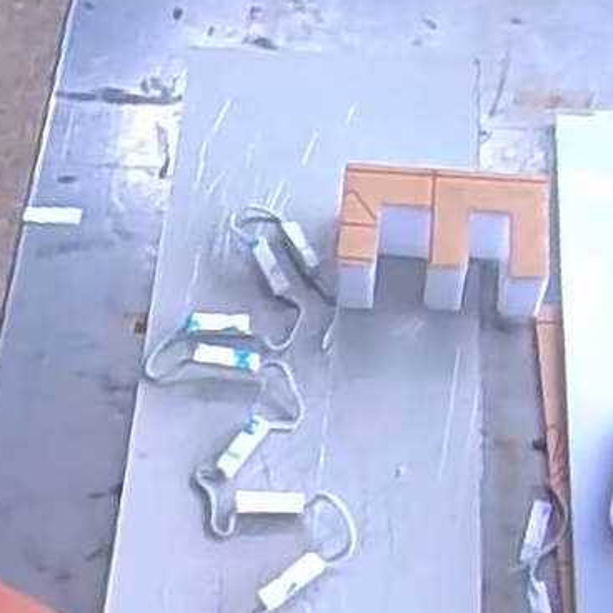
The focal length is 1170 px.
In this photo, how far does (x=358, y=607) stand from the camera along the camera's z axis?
0.440 metres

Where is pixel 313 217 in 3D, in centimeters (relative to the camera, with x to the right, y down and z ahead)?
(0.3, -3.9, 51.6)

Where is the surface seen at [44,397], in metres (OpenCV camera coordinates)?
(-0.107, 0.037, 0.486)

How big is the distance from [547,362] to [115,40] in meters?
0.258

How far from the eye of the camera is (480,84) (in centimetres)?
54.3

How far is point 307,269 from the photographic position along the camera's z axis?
1.638 feet

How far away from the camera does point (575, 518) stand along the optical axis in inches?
17.66

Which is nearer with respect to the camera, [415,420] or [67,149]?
[415,420]

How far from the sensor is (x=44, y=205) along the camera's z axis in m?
0.526

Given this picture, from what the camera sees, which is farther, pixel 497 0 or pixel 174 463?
pixel 497 0

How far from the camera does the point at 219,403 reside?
0.478 metres

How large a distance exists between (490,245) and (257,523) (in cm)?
14.7

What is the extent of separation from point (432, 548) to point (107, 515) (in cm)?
12.6

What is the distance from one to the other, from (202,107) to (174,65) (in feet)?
0.098

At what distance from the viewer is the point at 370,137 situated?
0.532 m

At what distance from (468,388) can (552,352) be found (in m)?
0.039

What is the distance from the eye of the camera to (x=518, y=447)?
470 mm

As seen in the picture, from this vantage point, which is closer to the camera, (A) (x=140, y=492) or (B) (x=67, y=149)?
(A) (x=140, y=492)

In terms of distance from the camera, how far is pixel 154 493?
46.4cm

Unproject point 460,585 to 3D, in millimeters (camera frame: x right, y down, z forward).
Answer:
(58, 104, 446)

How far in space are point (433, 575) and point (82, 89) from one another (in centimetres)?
27.6
